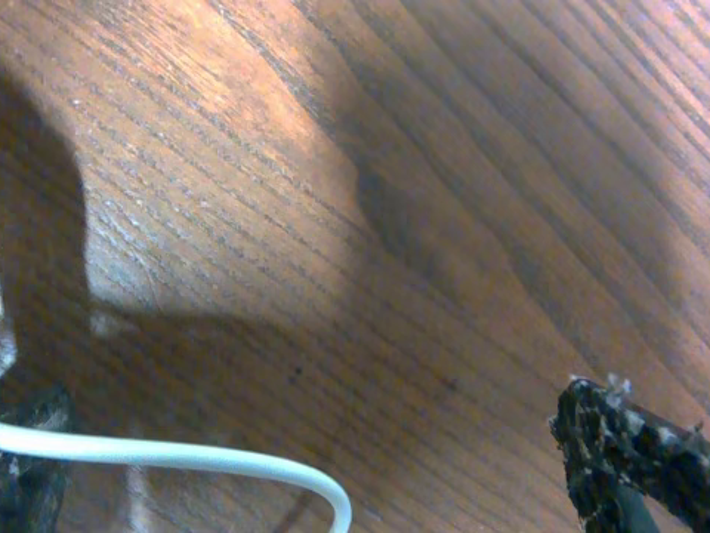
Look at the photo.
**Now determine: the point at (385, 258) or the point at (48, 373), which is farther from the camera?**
point at (385, 258)

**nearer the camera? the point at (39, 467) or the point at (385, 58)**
point at (39, 467)

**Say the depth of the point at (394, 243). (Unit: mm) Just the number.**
117

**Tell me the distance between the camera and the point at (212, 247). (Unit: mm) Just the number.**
104

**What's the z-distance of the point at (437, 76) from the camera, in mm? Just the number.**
121

